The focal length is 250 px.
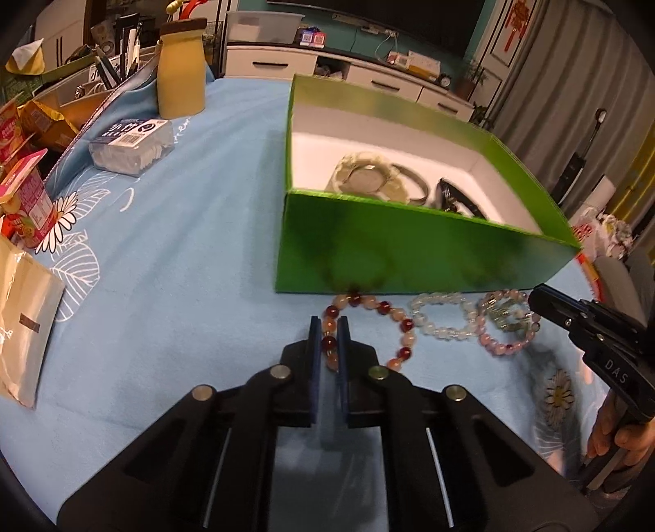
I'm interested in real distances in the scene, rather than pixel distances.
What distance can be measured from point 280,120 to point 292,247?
24.0 cm

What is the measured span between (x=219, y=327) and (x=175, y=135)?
230 mm

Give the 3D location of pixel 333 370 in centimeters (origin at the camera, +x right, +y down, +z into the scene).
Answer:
(0.3, 5.8, 12.2)

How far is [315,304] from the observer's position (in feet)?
0.472

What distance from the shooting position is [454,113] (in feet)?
5.647

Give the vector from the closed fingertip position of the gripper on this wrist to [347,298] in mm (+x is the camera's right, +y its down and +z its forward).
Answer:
(12, -12, 18)

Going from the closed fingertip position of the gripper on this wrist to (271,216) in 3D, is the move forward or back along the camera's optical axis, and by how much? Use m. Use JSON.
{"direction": "forward", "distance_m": 0.046}

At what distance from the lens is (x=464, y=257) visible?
5.15 inches

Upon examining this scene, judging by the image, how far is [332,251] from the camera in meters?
0.116

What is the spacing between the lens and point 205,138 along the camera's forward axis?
22.1 cm

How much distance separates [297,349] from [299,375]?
1.6 centimetres

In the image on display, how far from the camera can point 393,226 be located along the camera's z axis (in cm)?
10.4

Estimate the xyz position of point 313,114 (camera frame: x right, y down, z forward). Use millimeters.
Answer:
(-15, -159, 243)

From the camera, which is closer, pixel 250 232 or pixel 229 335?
pixel 229 335

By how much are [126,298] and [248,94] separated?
0.352 metres

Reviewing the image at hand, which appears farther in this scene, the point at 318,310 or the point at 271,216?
the point at 271,216

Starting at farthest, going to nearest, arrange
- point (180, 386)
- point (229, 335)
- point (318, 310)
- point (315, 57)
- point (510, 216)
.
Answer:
point (315, 57)
point (510, 216)
point (318, 310)
point (229, 335)
point (180, 386)

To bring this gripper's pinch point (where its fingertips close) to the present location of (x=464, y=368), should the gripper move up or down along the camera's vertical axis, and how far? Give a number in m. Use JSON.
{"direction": "down", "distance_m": 0.038}

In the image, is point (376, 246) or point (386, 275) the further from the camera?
point (386, 275)

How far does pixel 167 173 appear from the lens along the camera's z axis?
0.587 feet

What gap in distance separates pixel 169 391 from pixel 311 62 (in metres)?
1.820

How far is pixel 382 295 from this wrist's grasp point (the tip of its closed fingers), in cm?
4.6

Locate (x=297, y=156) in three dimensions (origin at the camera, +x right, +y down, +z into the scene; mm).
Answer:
(-29, -101, 231)

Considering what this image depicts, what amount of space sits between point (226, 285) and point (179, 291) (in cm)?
3.0

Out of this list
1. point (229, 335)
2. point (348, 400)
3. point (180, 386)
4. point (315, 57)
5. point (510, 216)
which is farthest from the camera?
point (315, 57)

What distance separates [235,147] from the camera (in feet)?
0.721

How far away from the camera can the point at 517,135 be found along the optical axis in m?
1.742
